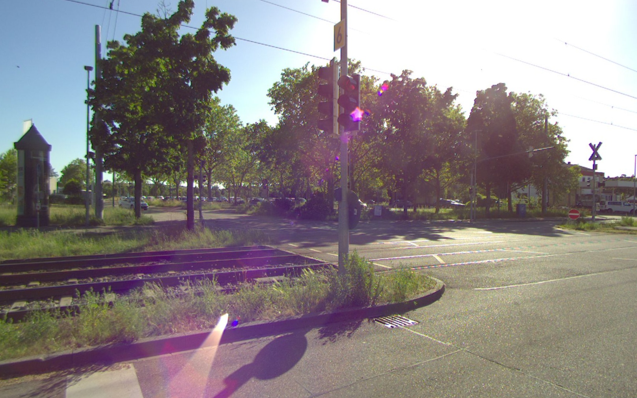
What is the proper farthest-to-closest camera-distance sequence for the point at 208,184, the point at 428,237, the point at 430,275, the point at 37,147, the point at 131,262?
1. the point at 208,184
2. the point at 37,147
3. the point at 428,237
4. the point at 131,262
5. the point at 430,275

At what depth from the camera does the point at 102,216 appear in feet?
75.5

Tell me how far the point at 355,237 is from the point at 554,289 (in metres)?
8.70

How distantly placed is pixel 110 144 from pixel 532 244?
23337 mm

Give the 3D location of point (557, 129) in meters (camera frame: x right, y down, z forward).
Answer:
(29.90, -8.36, 49.80)

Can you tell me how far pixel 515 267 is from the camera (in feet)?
29.6

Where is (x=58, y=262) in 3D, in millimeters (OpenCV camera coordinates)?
(-6298, 1466, 9159)

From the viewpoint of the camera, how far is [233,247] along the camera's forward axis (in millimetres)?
12289

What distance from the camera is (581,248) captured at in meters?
13.0

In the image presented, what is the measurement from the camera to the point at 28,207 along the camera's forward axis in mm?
20517

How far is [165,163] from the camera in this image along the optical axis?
1049 inches

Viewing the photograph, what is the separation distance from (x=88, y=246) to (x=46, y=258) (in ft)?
3.77

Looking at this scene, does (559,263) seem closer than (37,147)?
Yes

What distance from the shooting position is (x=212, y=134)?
50.0 meters

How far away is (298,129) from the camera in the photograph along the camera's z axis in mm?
34832

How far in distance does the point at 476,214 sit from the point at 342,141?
1515 inches

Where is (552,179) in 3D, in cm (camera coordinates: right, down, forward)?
(3039, -240, 5173)

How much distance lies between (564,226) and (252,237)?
1935cm

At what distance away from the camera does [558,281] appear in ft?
24.6

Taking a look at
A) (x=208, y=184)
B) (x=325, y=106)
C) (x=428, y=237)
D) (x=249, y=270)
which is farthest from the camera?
(x=208, y=184)

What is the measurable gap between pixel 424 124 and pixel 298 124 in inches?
470

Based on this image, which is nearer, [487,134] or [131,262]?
[131,262]
